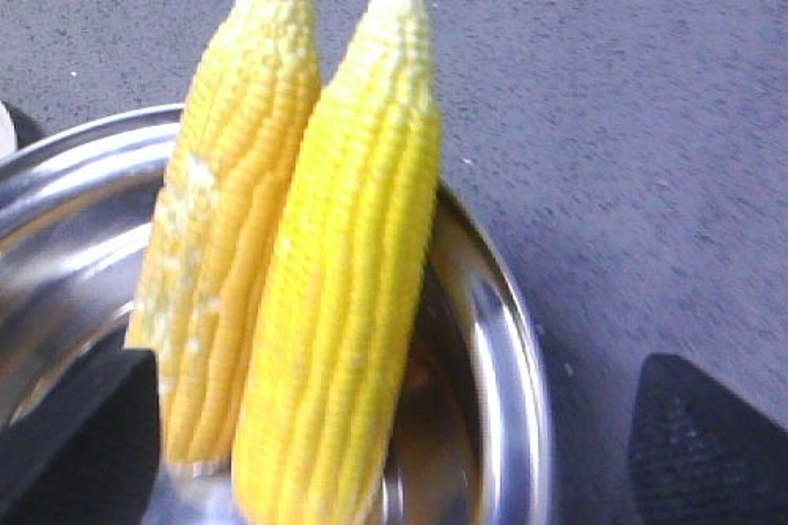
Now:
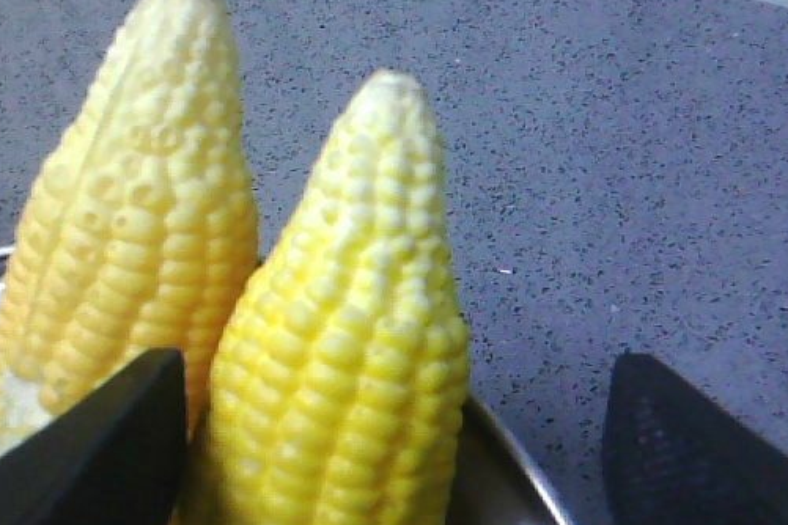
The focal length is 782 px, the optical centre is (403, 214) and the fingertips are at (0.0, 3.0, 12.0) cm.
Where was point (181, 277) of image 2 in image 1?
[284, 106]
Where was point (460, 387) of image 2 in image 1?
[436, 146]
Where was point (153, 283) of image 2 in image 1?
[270, 108]
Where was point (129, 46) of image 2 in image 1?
out of view
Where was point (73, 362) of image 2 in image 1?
[228, 147]
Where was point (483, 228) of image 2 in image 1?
[452, 131]
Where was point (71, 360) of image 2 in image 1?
[227, 147]
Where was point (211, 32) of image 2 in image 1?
out of view
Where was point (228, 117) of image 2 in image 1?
[308, 21]
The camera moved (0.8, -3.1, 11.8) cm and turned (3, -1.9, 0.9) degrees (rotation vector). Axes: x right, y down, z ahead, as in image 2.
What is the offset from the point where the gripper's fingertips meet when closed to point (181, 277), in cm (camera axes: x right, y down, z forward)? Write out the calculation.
Match in image 1: (284, 106)
Lens distortion: small
With the camera's turn undone = (284, 106) rotated by (-3, 1.9, -0.9) degrees = (310, 150)
Shift in x = 310 − 181 = 129 px
Pixels from centre = 310 − 403 = -93 px
Depth = (focal length × move right − pixels from centre × move ahead) ÷ shift = (782 × 0.8 − (-93) × 11.8) ÷ 129 = (625.6 − (-1097.4)) ÷ 129 = 1723 ÷ 129 = 13.4 cm
Right of the camera = (x − centre x) × depth ÷ focal length = (181 − 403) × 13.4 ÷ 782 = -3.8 cm
Down from the camera = (y − centre y) × depth ÷ focal length = (277 − 214) × 13.4 ÷ 782 = 1.1 cm
From the fingertips = (right, down, depth) − fingertips = (-3.8, 1.1, 13.4) − (0.0, 3.0, 12.0) = (-3.8, -1.9, 1.4) cm
Would closing now pinch that exact spot? no
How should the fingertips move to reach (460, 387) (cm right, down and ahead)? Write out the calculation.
Match in image 1: (436, 146)
Lens distortion: small
With the camera's turn undone = (436, 146) rotated by (-3, 1.9, -0.9) degrees = (461, 186)
Shift in y = 186 − 387 = -201 px
Pixels from centre = 186 − 214 = -28 px
Depth = (focal length × move down − pixels from centre × move ahead) ÷ shift = (782 × (-3.1) − (-28) × 11.8) ÷ (-201) = (-2424.2 − (-330.4)) ÷ (-201) = -2093.8 ÷ (-201) = 10.4 cm
Right of the camera = (x − centre x) × depth ÷ focal length = (460 − 403) × 10.4 ÷ 782 = 0.8 cm
Down from the camera = (y − centre y) × depth ÷ focal length = (387 − 214) × 10.4 ÷ 782 = 2.3 cm
From the fingertips = (right, down, depth) − fingertips = (0.8, 2.3, 10.4) − (0.0, 3.0, 12.0) = (0.8, -0.7, -1.6) cm
Would closing now pinch that exact spot? maybe
